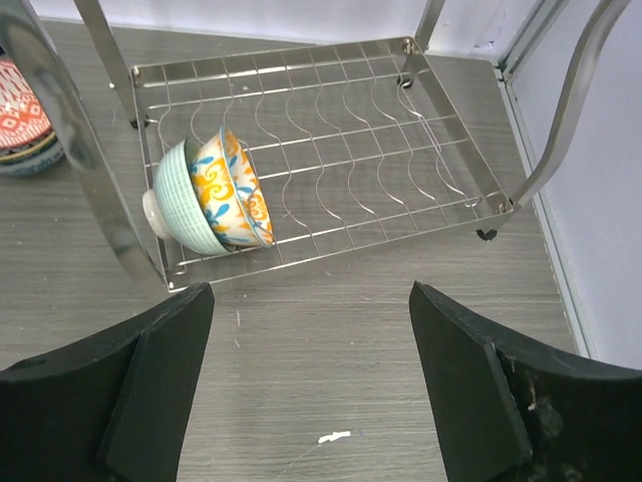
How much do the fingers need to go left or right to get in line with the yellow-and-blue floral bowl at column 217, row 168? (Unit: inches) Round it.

Left by 3 in

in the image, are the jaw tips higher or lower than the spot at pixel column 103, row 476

Higher

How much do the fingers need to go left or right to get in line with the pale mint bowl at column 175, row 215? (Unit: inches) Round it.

Left by 5 in

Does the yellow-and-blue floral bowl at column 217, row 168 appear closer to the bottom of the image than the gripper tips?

No

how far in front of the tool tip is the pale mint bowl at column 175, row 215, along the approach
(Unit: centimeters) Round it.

15 cm

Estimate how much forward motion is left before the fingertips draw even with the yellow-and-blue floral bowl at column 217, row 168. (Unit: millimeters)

176 mm

